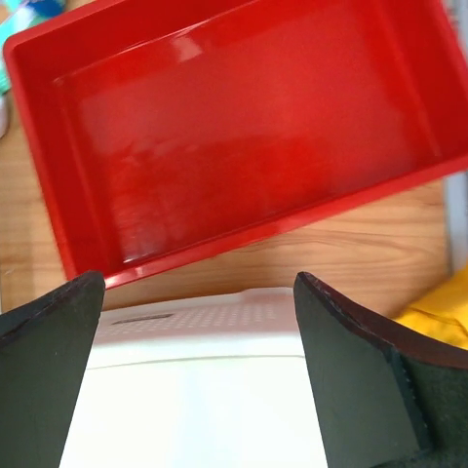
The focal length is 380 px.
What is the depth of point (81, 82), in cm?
47.1
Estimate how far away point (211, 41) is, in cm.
45.7
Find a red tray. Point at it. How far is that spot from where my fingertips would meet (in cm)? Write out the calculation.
Where the fingertips would meet: pixel (197, 281), depth ≈ 14.9 cm
Red tray: pixel (198, 129), depth ≈ 45.3 cm
Ahead = object depth - fingertip depth = 45.3 - 14.9 = 30.4 cm
Right of the fingertips ≈ -1.2 cm
Down from the fingertips ≈ -14.2 cm
Total distance = √(ahead² + right² + down²) = √(30.4² + (-1.2)² + (-14.2)²) = 33.6 cm
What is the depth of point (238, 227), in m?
0.440
